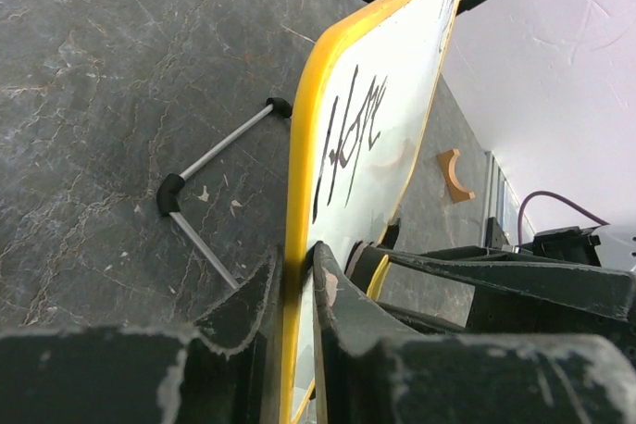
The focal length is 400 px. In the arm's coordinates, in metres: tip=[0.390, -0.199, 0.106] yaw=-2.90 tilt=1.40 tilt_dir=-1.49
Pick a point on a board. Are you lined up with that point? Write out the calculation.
Board: at (368, 81)
Where the gripper would land, going straight down: (170, 298)
Error right in the image ≈ -0.006 m (as if seen from straight overhead; perspective puts the point's pixel right of the landing spot)
Error up in the image ≈ 0.050 m
Image right, in the arm's axes = (cos(yaw), sin(yaw)) = (cos(-2.90), sin(-2.90)) = (-0.971, -0.239)
Image up, in the arm's axes = (-sin(yaw), cos(yaw)) = (0.239, -0.971)
Move = error right · image right + error up · image up = -0.006 · (-0.971, -0.239) + 0.050 · (0.239, -0.971) = (0.018, -0.047) m
Target = tip + move = (0.390, -0.199) + (0.018, -0.047) = (0.408, -0.246) m
Distance to move = √(0.018² + (-0.047)²) = 0.050 m
Lined up (within 0.02 m)? 0.050 ≥ 0.02, so no
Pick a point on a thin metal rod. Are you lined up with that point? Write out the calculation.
Thin metal rod: at (259, 116)
Where the gripper would land, going straight down: (170, 298)
Error right in the image ≈ 0.052 m
Error up in the image ≈ 0.150 m
Image right, in the arm's axes = (cos(yaw), sin(yaw)) = (cos(-2.90), sin(-2.90)) = (-0.971, -0.239)
Image up, in the arm's axes = (-sin(yaw), cos(yaw)) = (0.239, -0.971)
Move = error right · image right + error up · image up = 0.052 · (-0.971, -0.239) + 0.150 · (0.239, -0.971) = (-0.015, -0.158) m
Target = tip + move = (0.390, -0.199) + (-0.015, -0.158) = (0.375, -0.357) m
Distance to move = √((-0.015)² + (-0.158)²) = 0.159 m
Lined up (within 0.02 m)? 0.159 ≥ 0.02, so no
